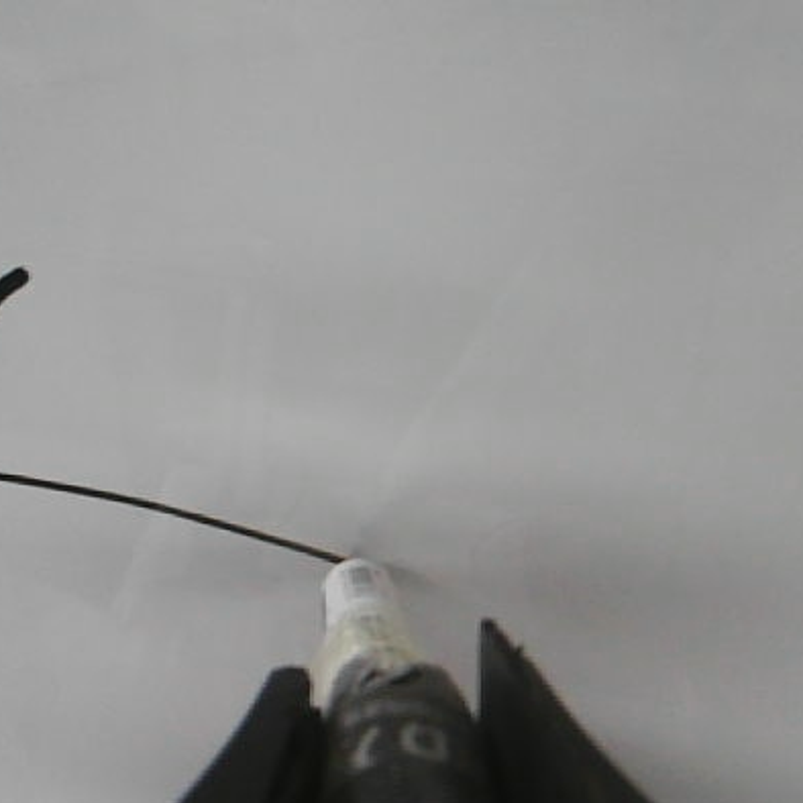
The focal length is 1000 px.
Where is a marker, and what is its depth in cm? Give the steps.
Pixel: (390, 765)
Edges: (323, 766), (484, 766)
Apparent size = 484 - 323 = 161 px
Real size ≈ 1.7 cm
Distance from the camera = focal length · real size / apparent size = 1000 · 1.7 / 161 = 10.6 cm
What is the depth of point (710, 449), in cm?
24.9
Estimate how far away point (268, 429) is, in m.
0.27
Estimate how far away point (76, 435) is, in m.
0.28
